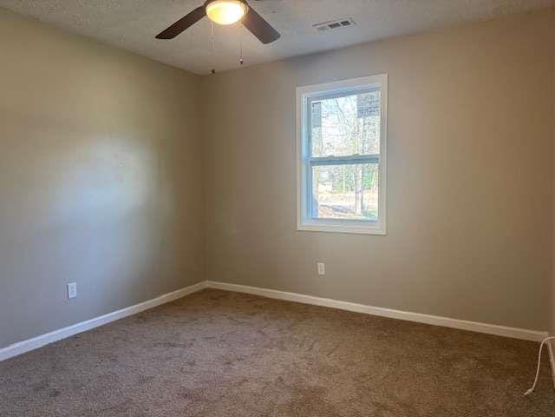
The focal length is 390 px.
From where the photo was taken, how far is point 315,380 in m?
2.41

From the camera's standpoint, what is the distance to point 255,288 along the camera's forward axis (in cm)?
429

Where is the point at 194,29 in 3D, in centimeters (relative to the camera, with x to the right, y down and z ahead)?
(-68, -146, 317)

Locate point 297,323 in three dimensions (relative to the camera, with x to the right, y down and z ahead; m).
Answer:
(0.17, 1.01, 3.40)

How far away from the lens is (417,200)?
337 cm

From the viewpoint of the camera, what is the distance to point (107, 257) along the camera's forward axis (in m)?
3.52

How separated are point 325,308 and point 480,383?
1631 mm

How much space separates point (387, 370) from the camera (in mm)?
2531

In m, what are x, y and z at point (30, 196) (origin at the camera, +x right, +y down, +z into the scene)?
(-1.88, -0.09, 2.94)

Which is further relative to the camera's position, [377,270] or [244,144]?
[244,144]

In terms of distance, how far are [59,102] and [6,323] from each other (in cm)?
173

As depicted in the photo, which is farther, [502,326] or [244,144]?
[244,144]

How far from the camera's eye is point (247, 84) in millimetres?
4215

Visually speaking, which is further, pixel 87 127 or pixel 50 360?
pixel 87 127

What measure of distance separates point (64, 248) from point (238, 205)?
1.81 m

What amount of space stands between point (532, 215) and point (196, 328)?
9.32ft

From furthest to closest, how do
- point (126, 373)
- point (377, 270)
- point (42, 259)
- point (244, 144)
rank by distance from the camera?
point (244, 144), point (377, 270), point (42, 259), point (126, 373)

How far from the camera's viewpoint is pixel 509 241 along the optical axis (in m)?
3.04

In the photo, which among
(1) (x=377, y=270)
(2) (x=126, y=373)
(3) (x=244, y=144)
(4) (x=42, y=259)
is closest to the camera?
(2) (x=126, y=373)

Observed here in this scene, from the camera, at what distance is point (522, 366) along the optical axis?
101 inches

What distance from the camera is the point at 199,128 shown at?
178 inches

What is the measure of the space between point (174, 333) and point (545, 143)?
324 centimetres

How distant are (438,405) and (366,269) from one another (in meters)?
1.59
